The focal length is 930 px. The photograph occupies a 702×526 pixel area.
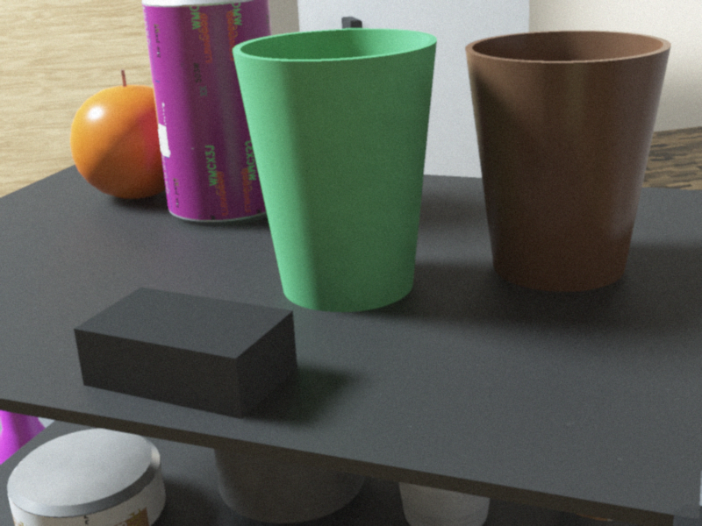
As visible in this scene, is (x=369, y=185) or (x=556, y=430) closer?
(x=556, y=430)

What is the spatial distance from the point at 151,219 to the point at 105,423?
215 mm

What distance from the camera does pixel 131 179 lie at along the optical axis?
21.03 inches

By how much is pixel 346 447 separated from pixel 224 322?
0.228 ft

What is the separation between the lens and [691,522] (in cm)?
25.7

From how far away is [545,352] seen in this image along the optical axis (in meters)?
0.35

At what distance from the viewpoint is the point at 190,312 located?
0.35m

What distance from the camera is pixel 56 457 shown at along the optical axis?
0.54 m

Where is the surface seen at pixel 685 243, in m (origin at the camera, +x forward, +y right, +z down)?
(0.451, 0.162, -0.010)

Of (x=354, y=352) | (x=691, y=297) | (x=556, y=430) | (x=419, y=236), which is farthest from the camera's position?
(x=419, y=236)

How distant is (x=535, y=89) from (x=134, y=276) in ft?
0.68

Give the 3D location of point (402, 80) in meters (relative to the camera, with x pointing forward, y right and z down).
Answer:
(0.358, 0.020, -0.070)

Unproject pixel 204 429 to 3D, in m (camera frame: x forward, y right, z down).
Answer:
(0.315, -0.049, 0.056)

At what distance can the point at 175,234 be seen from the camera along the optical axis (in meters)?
0.50

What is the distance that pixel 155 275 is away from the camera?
0.45 m

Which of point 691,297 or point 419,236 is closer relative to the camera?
point 691,297

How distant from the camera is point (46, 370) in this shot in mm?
361

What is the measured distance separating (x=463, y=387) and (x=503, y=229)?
0.10 meters

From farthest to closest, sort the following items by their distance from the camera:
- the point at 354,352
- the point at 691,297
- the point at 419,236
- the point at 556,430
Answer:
the point at 419,236 > the point at 691,297 > the point at 354,352 > the point at 556,430

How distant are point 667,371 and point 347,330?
0.407 feet

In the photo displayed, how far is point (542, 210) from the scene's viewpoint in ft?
1.28

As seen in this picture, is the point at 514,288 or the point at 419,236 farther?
the point at 419,236

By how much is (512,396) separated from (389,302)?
9.1 centimetres
